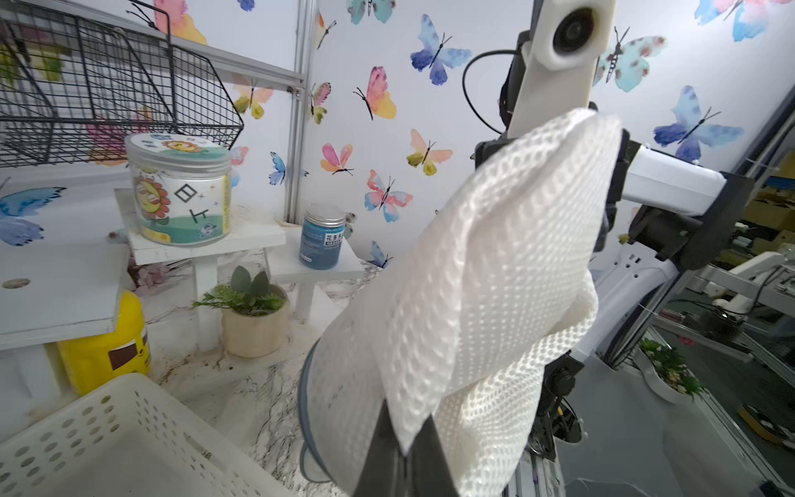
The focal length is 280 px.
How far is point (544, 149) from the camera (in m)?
0.074
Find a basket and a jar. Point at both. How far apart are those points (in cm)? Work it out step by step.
Basket: at (125, 442), depth ~ 32.5 cm
Jar: at (180, 166), depth ~ 25.3 cm
Offset across the image ~ 30.6 cm
Depth offset = 32.5 - 25.3 = 7.2 cm
Straight-line distance = sqrt(offset across the image**2 + depth offset**2) = sqrt(30.6**2 + 7.2**2) = 31.4 cm
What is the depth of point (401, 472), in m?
0.062
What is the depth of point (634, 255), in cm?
42.8
